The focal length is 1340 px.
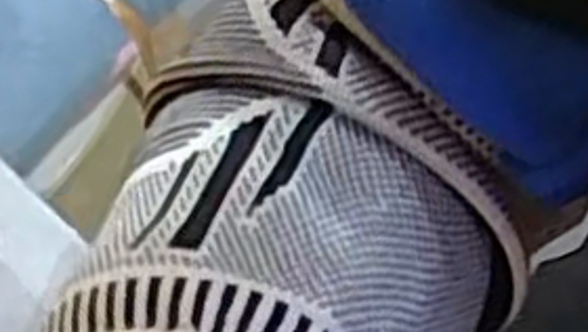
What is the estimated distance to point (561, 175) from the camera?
1.073 feet

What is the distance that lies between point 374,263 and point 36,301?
124 millimetres

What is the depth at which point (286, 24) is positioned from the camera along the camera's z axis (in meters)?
0.350

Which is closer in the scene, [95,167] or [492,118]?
[492,118]

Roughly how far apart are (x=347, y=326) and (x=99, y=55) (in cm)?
55.2

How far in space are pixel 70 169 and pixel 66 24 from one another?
0.326 ft

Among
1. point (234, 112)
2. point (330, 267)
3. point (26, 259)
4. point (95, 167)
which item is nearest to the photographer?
point (330, 267)

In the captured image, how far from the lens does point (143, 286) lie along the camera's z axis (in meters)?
0.287

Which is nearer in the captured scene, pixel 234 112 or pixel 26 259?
pixel 234 112

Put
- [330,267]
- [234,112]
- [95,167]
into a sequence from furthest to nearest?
[95,167]
[234,112]
[330,267]

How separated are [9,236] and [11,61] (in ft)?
1.348

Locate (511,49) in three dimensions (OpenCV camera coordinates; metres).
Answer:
(0.051, -0.027, 0.312)

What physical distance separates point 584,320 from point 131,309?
0.795ft

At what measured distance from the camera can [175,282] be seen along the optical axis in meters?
0.285

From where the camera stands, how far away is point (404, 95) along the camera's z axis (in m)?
0.337

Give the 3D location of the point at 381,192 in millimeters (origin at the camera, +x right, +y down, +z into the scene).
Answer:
(21, 6, 323)

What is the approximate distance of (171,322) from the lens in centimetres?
28.1

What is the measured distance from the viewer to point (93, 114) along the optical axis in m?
0.869

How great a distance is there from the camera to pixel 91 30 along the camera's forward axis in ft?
2.710

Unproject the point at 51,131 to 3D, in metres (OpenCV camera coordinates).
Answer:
(-0.141, -0.020, 0.805)

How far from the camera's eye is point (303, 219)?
0.309m
